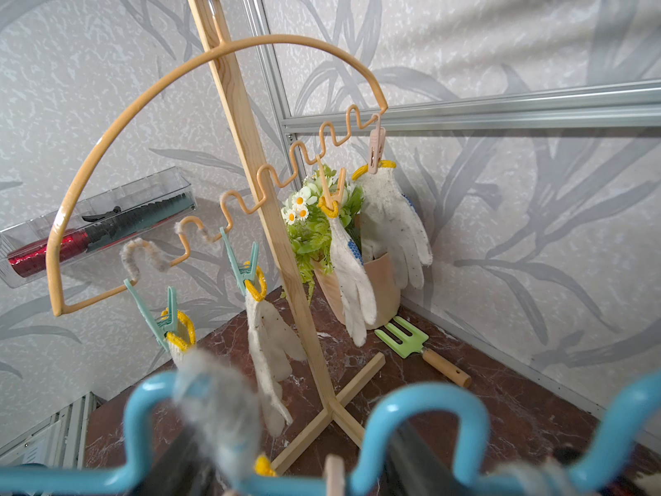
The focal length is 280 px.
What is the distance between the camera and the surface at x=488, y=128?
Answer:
36.8 cm.
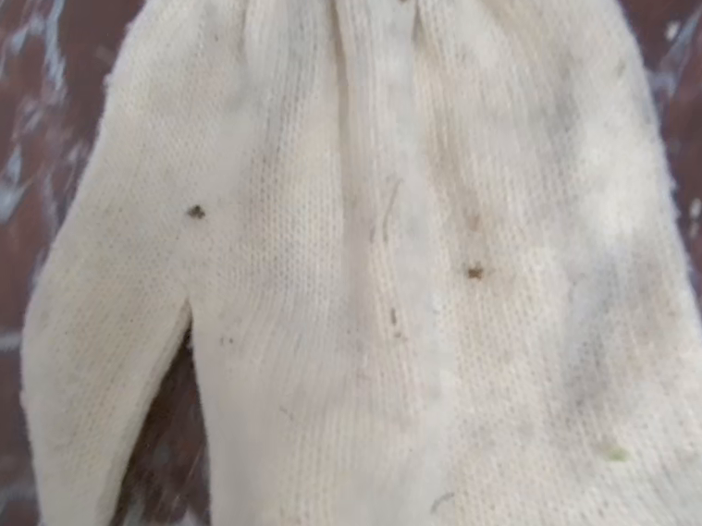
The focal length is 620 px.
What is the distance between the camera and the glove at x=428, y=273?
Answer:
11.1 cm.
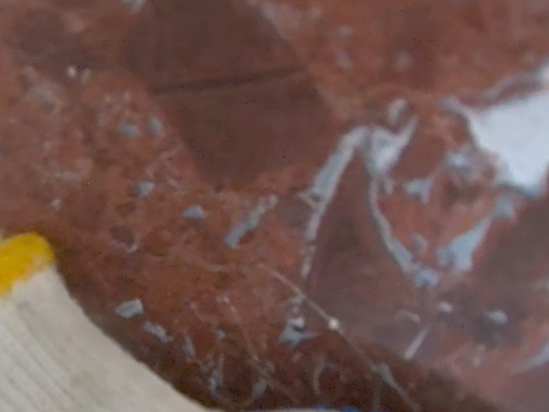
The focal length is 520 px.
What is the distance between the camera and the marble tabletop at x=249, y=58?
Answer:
8.2 cm.
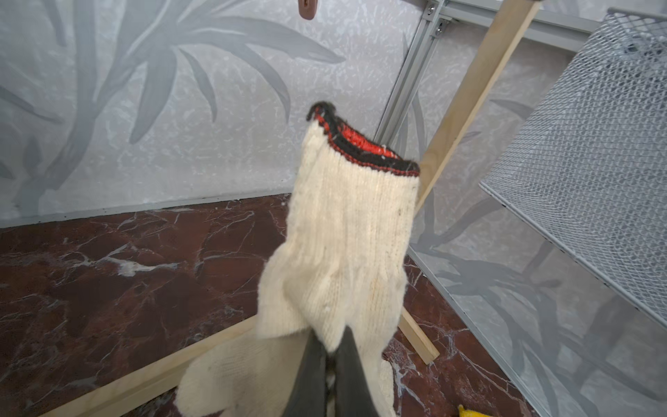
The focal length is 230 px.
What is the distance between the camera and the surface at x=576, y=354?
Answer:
33.6 cm.
